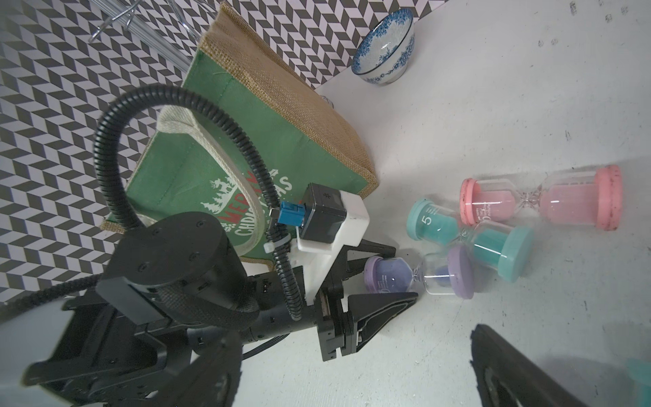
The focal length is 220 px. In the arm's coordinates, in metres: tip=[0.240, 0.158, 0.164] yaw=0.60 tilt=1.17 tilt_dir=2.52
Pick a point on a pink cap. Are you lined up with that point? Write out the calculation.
Pink cap: at (469, 184)
Going straight down, the gripper lands at: (454, 359)
Gap right in the image ≈ 0.057 m
Gap up in the image ≈ 0.132 m
Image right, in the arm's axes = (cos(yaw), sin(yaw)) = (cos(0.60), sin(0.60)) = (0.825, 0.565)
Image up, in the arm's axes = (-sin(yaw), cos(yaw)) = (-0.565, 0.825)
Move = gap right × image right + gap up × image up = 0.057 × (0.825, 0.565) + 0.132 × (-0.565, 0.825) = (-0.028, 0.141) m
New position = tip + move = (0.240, 0.158) + (-0.028, 0.141) = (0.212, 0.299) m
Distance to move = √((-0.028)² + 0.141²) = 0.144 m
Lined up (within 0.02 m)? 0.144 ≥ 0.02, so no
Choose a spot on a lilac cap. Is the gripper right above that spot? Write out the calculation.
Lilac cap: at (459, 267)
Going straight down, the gripper lands at: (454, 359)
Gap right in the image ≈ 0.028 m
Gap up in the image ≈ 0.062 m
Image right, in the arm's axes = (cos(yaw), sin(yaw)) = (cos(0.60), sin(0.60)) = (0.825, 0.565)
Image up, in the arm's axes = (-sin(yaw), cos(yaw)) = (-0.565, 0.825)
Move = gap right × image right + gap up × image up = 0.028 × (0.825, 0.565) + 0.062 × (-0.565, 0.825) = (-0.012, 0.067) m
New position = tip + move = (0.240, 0.158) + (-0.012, 0.067) = (0.228, 0.225) m
Distance to move = √((-0.012)² + 0.067²) = 0.068 m
Lined up (within 0.02 m)? 0.068 ≥ 0.02, so no
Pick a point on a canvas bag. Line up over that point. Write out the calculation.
Canvas bag: at (308, 144)
Going straight down, the gripper lands at: (454, 359)
Gap right in the image ≈ -0.083 m
Gap up in the image ≈ 0.203 m
Image right, in the arm's axes = (cos(yaw), sin(yaw)) = (cos(0.60), sin(0.60)) = (0.825, 0.565)
Image up, in the arm's axes = (-sin(yaw), cos(yaw)) = (-0.565, 0.825)
Move = gap right × image right + gap up × image up = -0.083 × (0.825, 0.565) + 0.203 × (-0.565, 0.825) = (-0.183, 0.121) m
New position = tip + move = (0.240, 0.158) + (-0.183, 0.121) = (0.057, 0.279) m
Distance to move = √((-0.183)² + 0.121²) = 0.219 m
Lined up before the move (within 0.02 m)? 0.219 ≥ 0.02, so no
